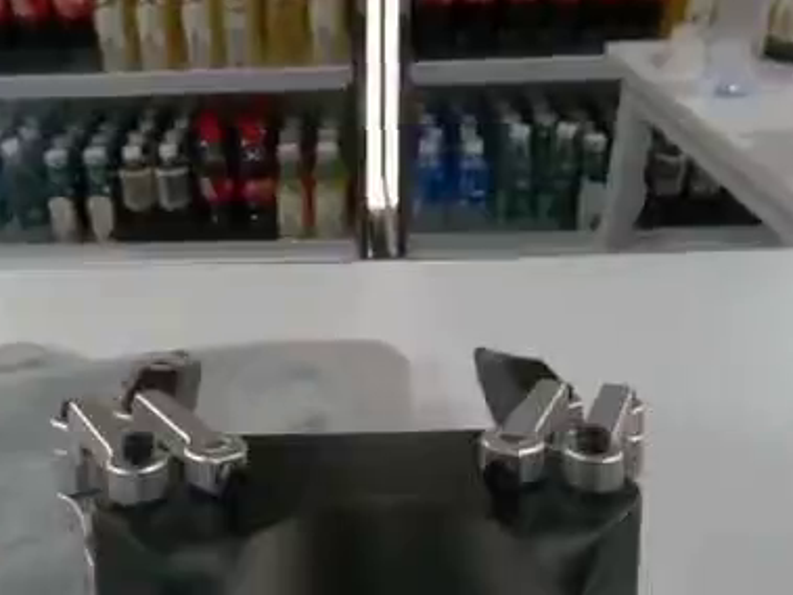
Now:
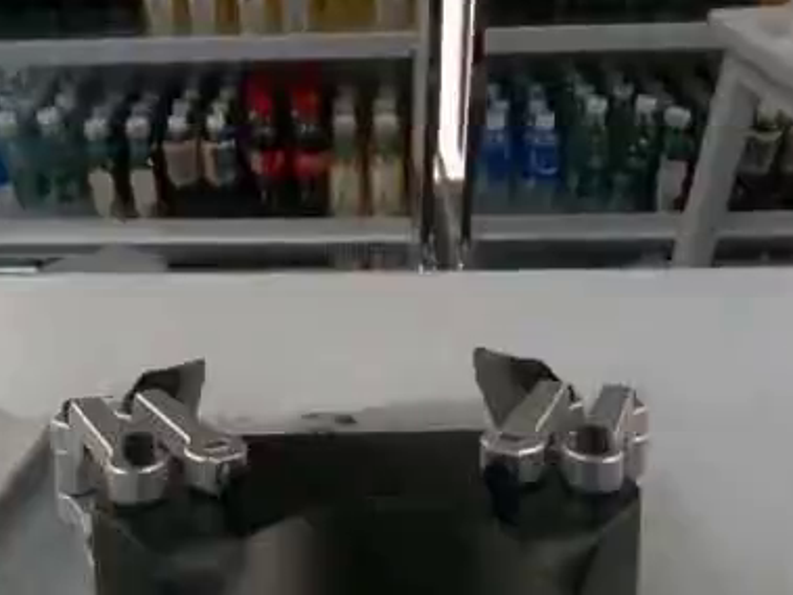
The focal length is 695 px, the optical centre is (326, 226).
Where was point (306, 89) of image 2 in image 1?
[253, 120]
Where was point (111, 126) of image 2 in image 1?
[71, 155]
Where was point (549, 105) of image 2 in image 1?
[478, 132]
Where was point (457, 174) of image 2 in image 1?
[392, 197]
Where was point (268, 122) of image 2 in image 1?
[218, 150]
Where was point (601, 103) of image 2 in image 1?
[525, 130]
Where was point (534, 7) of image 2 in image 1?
[458, 43]
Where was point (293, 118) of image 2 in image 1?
[242, 147]
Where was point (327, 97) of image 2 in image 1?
[273, 127]
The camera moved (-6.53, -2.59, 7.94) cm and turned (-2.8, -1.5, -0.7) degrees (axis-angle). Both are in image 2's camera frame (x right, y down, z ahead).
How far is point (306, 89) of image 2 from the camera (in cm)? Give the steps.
In image 1: (253, 120)
Lens distortion: small
With the camera's turn undone = (253, 120) rotated by (2.8, 1.5, 0.7) degrees = (272, 84)
Parallax in x = 272 − 306 = -34 px
Pixels from centre = 272 − 326 = -54 px
Depth = (focal length × move right − pixels from centre × move ahead) / parallax = (695 × (-6.53) − (-54) × 7.94) / (-34) = (-4538.35 − (-428.76)) / (-34) = -4109.59 / (-34) = 120.9 cm
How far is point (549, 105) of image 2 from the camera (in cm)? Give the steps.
In image 1: (478, 132)
Lens distortion: small
With the camera's turn undone = (478, 132) rotated by (2.8, 1.5, 0.7) degrees = (500, 98)
Parallax in x = 500 − 549 = -49 px
Pixels from centre = 500 − 326 = 174 px
Depth = (focal length × move right − pixels from centre × move ahead) / parallax = (695 × (-6.53) − 174 × 7.94) / (-49) = (-4538.35 − 1381.56) / (-49) = -5919.91 / (-49) = 120.8 cm
